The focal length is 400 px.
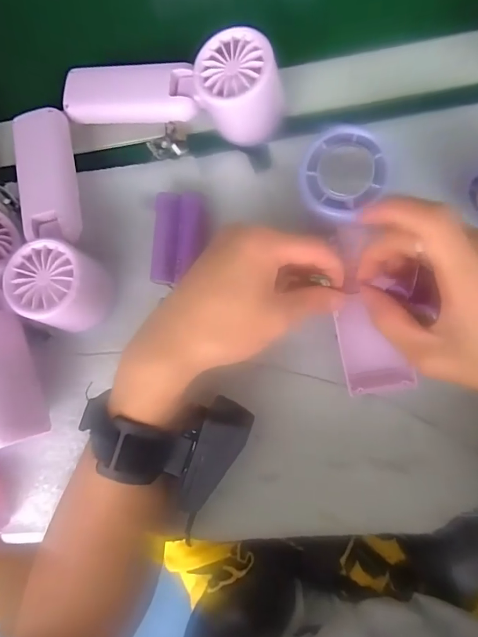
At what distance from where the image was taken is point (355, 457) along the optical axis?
0.269 meters

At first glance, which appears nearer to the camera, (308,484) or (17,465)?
(308,484)

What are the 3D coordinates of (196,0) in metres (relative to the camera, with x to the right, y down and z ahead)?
(-0.041, -0.304, 0.383)

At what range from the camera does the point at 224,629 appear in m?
0.345

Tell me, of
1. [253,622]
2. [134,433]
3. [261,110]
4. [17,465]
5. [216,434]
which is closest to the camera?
[134,433]

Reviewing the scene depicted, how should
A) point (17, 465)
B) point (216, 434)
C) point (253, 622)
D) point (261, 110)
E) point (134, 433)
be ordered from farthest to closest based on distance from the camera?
point (253, 622)
point (17, 465)
point (261, 110)
point (216, 434)
point (134, 433)

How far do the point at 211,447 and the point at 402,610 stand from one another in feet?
0.674

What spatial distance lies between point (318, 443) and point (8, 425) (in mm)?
201

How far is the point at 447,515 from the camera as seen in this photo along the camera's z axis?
25.6 cm

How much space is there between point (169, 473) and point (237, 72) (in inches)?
10.22

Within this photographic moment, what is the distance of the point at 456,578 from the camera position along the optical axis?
1.042ft

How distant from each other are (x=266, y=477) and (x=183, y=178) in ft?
0.758

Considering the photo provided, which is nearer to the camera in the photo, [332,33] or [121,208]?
[121,208]

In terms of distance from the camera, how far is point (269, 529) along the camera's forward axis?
0.273 meters

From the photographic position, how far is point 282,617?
13.68 inches

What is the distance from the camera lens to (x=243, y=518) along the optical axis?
275mm

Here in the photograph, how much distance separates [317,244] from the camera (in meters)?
0.230

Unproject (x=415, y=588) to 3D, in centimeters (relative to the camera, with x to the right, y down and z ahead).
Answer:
(14.2, 21.8, 32.3)

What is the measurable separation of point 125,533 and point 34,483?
101 millimetres

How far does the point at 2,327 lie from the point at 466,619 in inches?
15.35

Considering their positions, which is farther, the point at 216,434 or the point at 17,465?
the point at 17,465

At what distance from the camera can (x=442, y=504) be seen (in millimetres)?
257

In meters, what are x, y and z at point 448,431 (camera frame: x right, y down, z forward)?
(0.135, 0.073, 0.259)
